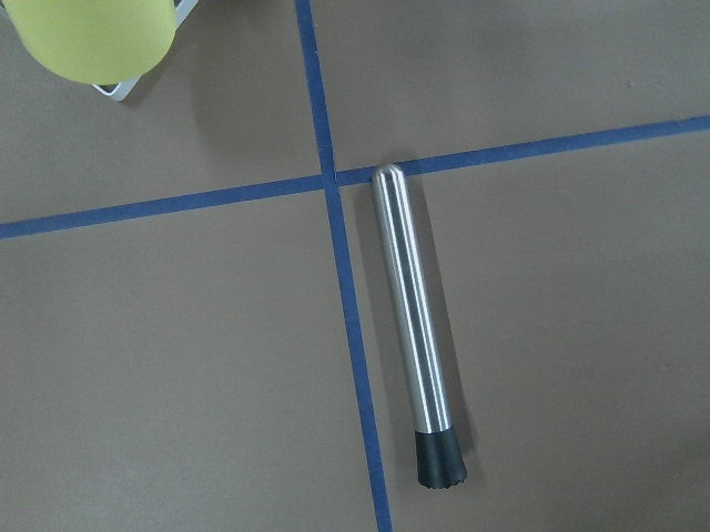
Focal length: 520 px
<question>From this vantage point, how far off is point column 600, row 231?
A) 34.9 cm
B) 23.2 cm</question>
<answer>A</answer>
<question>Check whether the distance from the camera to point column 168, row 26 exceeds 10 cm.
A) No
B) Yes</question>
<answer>B</answer>
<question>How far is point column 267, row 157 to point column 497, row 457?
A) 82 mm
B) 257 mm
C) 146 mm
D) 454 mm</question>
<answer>B</answer>
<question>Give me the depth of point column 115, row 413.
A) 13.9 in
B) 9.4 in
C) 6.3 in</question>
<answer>A</answer>
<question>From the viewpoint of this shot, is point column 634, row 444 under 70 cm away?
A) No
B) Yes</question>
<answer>B</answer>
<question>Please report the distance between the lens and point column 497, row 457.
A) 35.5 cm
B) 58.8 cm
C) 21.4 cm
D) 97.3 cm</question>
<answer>A</answer>
